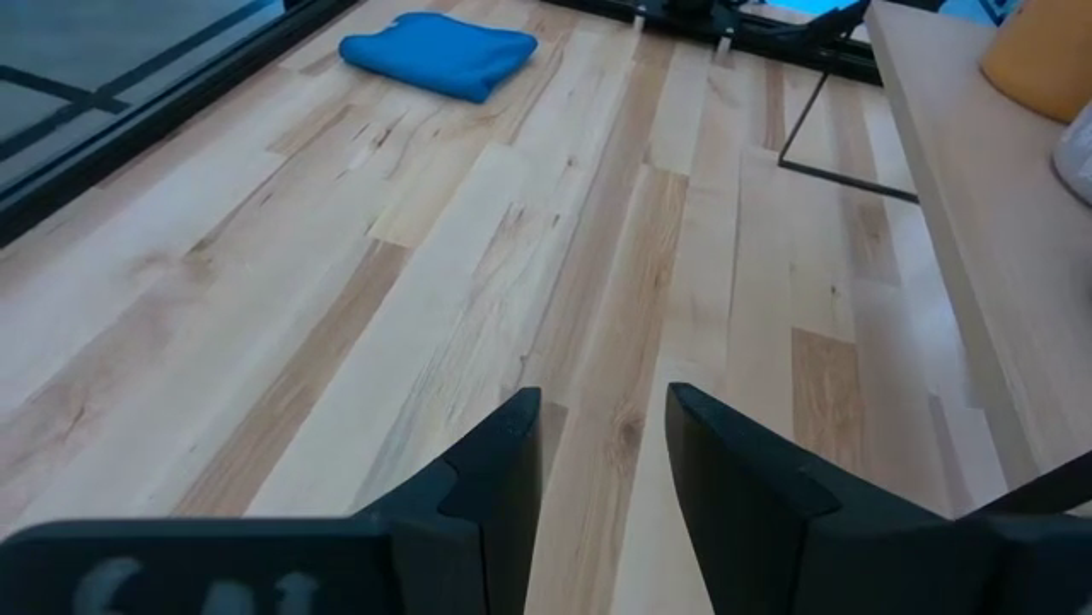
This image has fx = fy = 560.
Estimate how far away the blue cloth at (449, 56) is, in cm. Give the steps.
Real size ≈ 15.5 cm
Endpoints: (359, 36), (516, 71)
Size in pixels = √((516 - 359)² + (71 - 36)²) = 161 px
Depth = focal length × real size / size in pixels = 560 × 15.5 / 161 = 53.9 cm
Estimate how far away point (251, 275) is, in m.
0.347
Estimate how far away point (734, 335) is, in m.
0.374
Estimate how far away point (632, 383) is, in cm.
33.7
